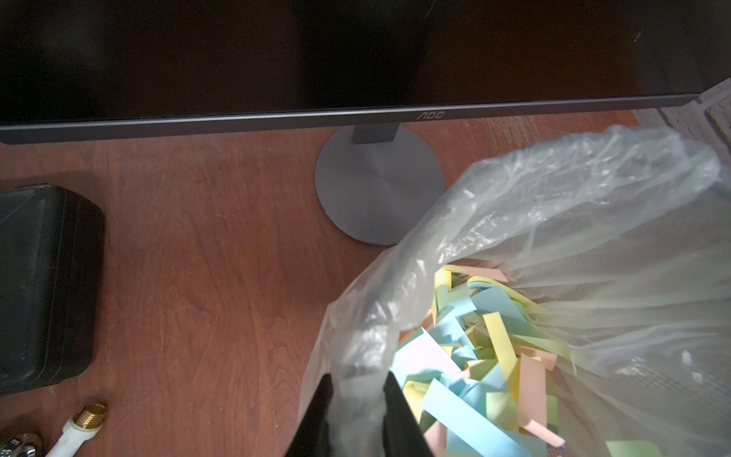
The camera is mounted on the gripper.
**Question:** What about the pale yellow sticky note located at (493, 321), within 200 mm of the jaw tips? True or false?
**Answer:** true

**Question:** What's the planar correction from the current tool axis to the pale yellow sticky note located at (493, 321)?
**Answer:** right: 99 mm; down: 55 mm

